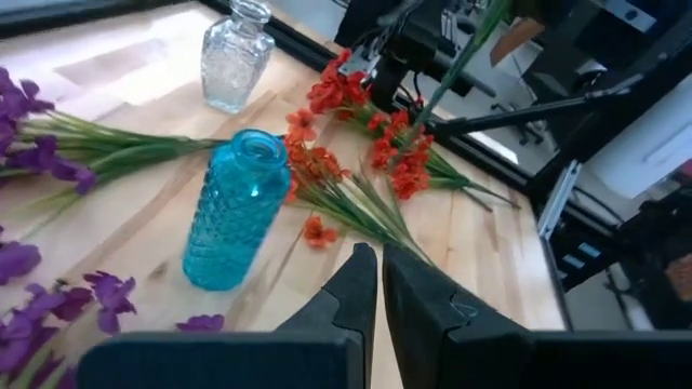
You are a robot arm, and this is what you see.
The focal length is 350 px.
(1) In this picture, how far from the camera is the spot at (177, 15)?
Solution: Around 54.8 centimeters.
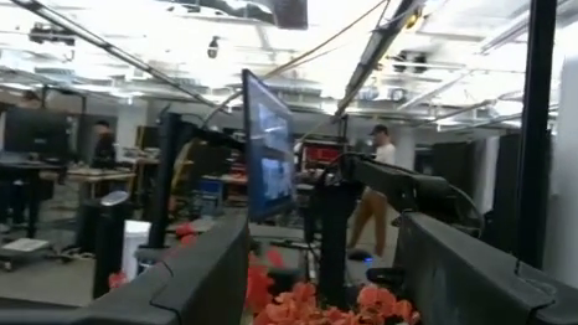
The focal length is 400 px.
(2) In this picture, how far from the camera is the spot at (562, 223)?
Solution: Around 359.8 centimeters.
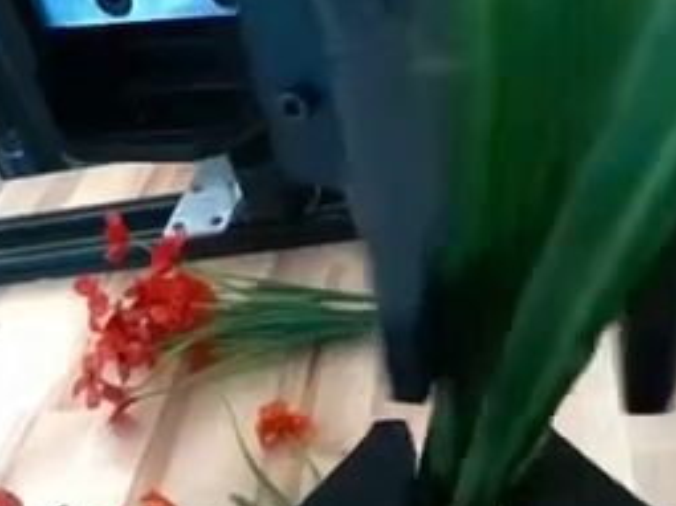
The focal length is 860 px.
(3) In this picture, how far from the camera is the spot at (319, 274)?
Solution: Around 59.7 centimeters.
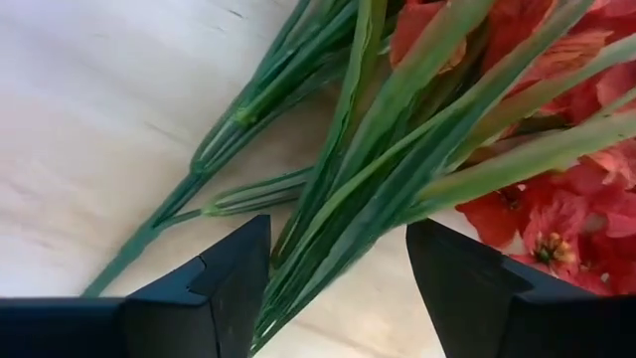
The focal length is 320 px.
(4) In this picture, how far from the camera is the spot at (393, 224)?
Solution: Around 8.7 centimeters.
